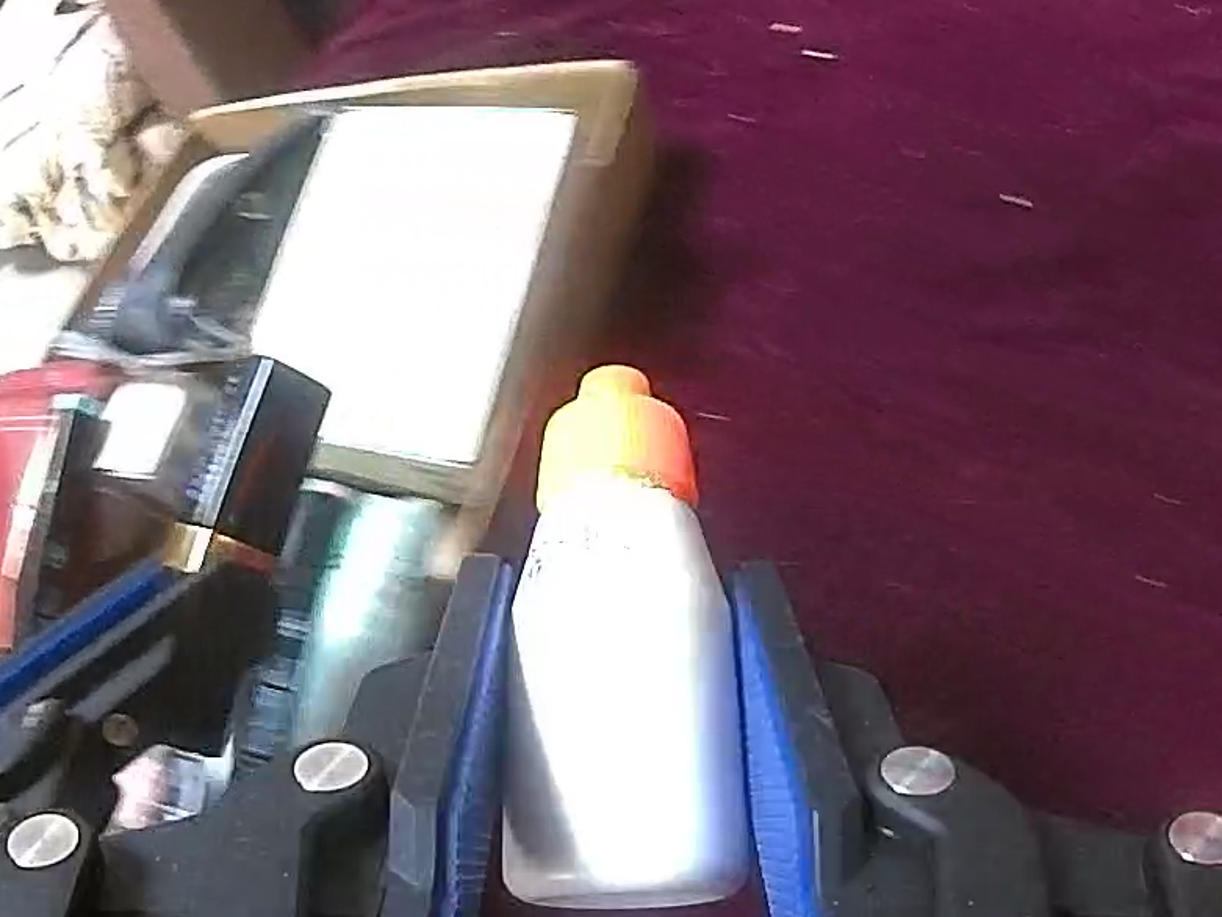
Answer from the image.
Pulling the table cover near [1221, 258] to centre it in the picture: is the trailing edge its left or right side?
right
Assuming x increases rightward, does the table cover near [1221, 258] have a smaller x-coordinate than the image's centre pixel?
no
